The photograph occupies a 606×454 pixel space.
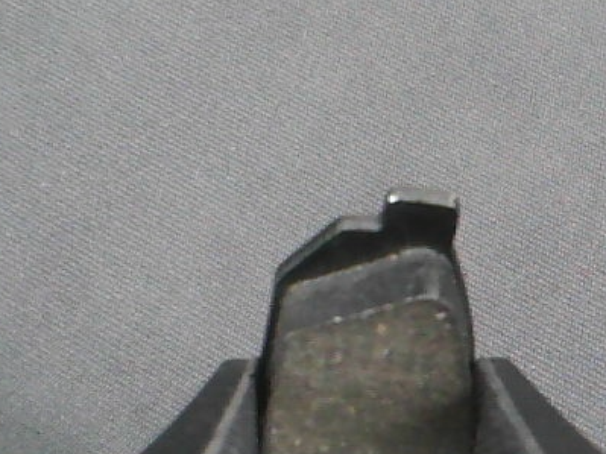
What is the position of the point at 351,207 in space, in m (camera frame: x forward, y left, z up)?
(0.339, -0.022, 0.009)

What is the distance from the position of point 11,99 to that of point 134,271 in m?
0.102

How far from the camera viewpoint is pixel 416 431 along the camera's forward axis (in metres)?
0.115

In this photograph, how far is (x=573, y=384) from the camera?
0.311 metres

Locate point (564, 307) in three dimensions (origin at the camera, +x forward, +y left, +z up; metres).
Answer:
(0.320, -0.113, -0.035)

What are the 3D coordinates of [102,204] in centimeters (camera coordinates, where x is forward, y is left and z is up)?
(34.7, 8.9, 1.0)

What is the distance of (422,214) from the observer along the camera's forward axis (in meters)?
0.115

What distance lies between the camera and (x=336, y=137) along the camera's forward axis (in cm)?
34.9

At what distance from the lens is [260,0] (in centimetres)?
36.9

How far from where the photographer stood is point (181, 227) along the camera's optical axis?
342 millimetres

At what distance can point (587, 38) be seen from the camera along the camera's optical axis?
354 mm

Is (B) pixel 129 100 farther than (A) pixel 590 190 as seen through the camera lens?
Yes

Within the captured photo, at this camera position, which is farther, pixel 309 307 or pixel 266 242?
pixel 266 242

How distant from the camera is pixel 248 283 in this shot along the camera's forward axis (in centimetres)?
33.3

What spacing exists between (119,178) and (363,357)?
0.851ft

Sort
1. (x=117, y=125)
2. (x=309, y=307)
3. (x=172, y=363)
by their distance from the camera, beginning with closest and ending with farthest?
1. (x=309, y=307)
2. (x=172, y=363)
3. (x=117, y=125)

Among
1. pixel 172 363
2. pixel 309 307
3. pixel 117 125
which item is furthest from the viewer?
pixel 117 125

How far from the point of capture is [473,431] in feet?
0.378

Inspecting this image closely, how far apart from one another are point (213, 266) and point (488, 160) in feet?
0.438

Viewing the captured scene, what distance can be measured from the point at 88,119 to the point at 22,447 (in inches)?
5.76

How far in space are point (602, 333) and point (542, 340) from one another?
26mm

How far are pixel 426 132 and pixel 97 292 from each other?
0.535 feet
